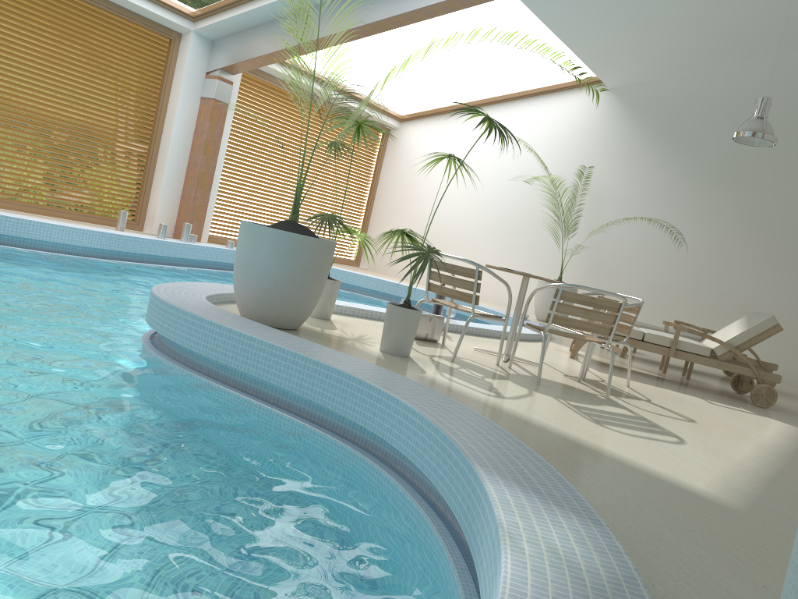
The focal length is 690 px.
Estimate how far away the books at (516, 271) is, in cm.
568.4
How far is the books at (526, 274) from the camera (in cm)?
562.4
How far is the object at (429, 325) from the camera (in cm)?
570.5
